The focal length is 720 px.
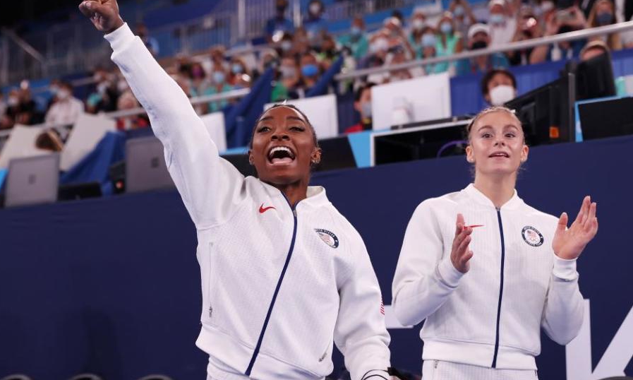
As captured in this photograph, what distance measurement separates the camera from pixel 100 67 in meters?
13.2

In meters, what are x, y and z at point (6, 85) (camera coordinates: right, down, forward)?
(-6.94, -2.33, 16.16)

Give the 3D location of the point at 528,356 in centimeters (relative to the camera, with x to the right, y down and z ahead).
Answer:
(75, 59, 256)

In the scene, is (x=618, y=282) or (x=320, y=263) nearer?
(x=320, y=263)

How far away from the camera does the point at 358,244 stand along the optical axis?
92.2 inches

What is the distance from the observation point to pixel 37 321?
474 cm

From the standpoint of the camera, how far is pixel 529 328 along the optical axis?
2561 mm

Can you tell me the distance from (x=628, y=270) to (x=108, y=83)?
9.62 meters

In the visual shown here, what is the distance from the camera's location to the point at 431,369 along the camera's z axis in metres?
2.60

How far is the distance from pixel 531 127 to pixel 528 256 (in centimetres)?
159

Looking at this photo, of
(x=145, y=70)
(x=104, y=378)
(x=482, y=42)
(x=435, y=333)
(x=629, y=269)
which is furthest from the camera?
(x=482, y=42)

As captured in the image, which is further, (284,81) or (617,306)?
(284,81)

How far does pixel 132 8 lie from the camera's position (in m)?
18.2

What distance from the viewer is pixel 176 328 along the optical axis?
443cm

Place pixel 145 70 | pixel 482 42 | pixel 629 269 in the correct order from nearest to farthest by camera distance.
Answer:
1. pixel 145 70
2. pixel 629 269
3. pixel 482 42

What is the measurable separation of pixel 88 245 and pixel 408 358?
86.9 inches

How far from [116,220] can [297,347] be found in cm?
286

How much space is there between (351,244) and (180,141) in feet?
2.07

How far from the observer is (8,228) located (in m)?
4.92

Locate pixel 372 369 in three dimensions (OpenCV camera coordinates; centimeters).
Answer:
(17, 53, 215)

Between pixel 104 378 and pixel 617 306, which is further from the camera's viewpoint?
pixel 104 378

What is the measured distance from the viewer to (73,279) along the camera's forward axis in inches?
184

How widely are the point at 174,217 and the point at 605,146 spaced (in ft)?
8.32
